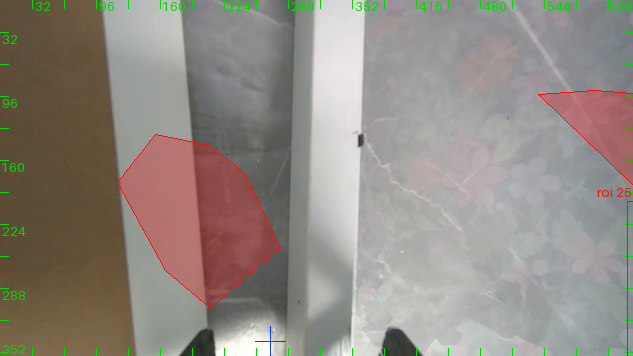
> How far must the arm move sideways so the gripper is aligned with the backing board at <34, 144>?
Left 8.8 centimetres
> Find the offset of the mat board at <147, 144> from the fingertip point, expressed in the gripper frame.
Left 5.5 centimetres; up 5.2 centimetres; forward 3.9 centimetres
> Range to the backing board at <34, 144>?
9.5 centimetres
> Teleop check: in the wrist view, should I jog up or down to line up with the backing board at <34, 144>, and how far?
Up 5.6 centimetres
